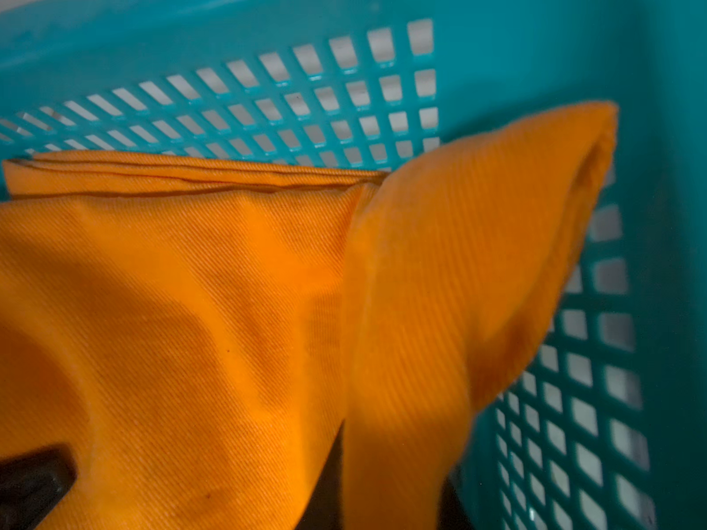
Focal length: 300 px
Give me the depth of the spot at 518,70. No need to be exact.
74 millimeters
quick check: the spot at 136,221 or the spot at 148,31 closer to cam?
the spot at 148,31
distance from camera to the spot at 343,218? No need to be exact.
119 millimeters
What is the depth value of the spot at 202,141? No need to be exact.
131 millimeters
How far does the spot at 66,102 lie from the point of view of this shot? No need to be exact.
117 millimeters
Where along the depth axis is the spot at 66,131, counting from the camera? No need to be exact.
132 millimeters
what's the real distance the spot at 148,31 to the spot at 518,70
No need to be exact.
101 millimeters
